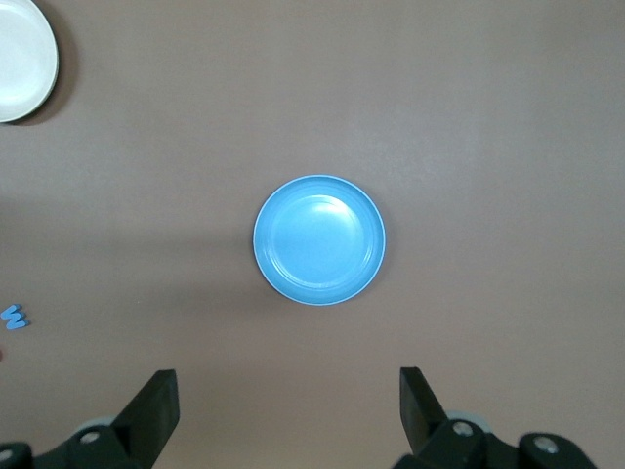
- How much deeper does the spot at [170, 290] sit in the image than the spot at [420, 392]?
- 481 mm.
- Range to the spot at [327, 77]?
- 565 mm.
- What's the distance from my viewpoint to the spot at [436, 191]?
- 578 mm.
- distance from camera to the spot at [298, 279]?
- 589 mm.
